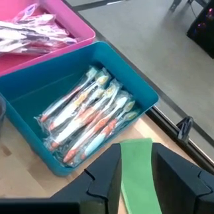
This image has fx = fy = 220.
* **the teal tray at (x=75, y=99) along-axis distance ahead of gripper:** 0.302 m.
* **the teal tray at (x=75, y=99) L/R of the fingertips:** Left.
